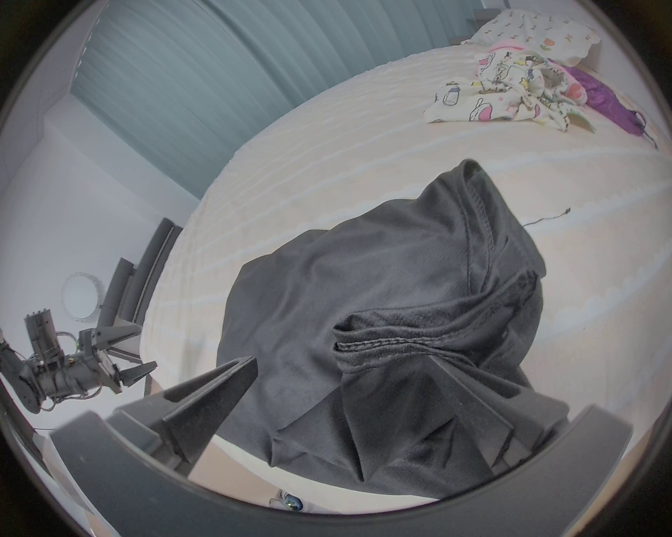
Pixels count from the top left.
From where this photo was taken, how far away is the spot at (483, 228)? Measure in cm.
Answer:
I'd say 9.8 centimeters.
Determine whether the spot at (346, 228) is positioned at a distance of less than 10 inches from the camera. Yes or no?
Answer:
Yes
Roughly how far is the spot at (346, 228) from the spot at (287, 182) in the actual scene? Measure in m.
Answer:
Roughly 0.234 meters.
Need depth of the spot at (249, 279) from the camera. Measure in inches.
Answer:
Looks like 8.1 inches.
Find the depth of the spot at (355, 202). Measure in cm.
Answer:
I'd estimate 20.5 centimeters.
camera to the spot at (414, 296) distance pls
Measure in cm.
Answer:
10.5 centimeters, roughly.
